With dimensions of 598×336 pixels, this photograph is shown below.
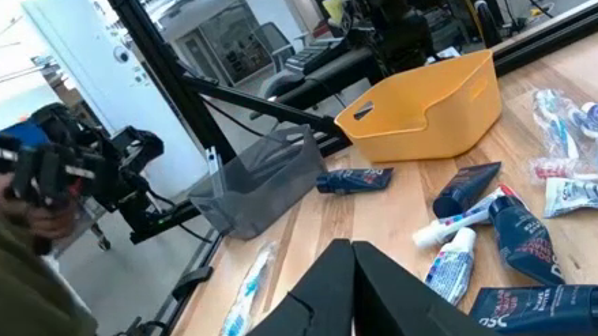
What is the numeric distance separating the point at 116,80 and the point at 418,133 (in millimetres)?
3854

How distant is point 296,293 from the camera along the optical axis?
0.242ft

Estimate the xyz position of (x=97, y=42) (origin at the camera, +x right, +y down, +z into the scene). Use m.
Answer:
(-1.708, -1.061, 3.814)

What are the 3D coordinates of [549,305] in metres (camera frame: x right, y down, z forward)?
(0.149, 0.082, 0.254)

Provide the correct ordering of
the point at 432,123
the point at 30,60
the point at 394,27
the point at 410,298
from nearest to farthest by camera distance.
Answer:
the point at 410,298
the point at 432,123
the point at 394,27
the point at 30,60

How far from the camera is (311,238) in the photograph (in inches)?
21.58

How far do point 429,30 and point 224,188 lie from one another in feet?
1.344

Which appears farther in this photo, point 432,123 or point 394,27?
point 394,27

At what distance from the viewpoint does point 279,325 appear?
63mm

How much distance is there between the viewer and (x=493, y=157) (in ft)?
1.589

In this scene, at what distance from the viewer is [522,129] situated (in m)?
0.504

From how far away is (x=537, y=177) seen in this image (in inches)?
16.13

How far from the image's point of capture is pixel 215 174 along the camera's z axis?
0.731 m

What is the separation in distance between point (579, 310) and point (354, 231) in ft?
0.923

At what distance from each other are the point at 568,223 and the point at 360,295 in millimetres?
318

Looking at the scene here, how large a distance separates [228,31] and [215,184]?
4.276m

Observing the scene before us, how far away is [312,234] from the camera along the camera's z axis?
55.7cm

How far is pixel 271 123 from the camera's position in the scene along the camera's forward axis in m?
0.816

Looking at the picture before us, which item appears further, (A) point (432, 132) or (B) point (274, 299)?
(A) point (432, 132)

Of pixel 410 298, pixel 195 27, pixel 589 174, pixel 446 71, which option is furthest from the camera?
pixel 195 27

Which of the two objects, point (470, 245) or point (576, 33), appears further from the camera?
point (576, 33)

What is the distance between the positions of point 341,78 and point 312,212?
0.676 meters

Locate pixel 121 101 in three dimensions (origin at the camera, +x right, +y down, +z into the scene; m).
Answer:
(-1.548, -0.582, 3.922)
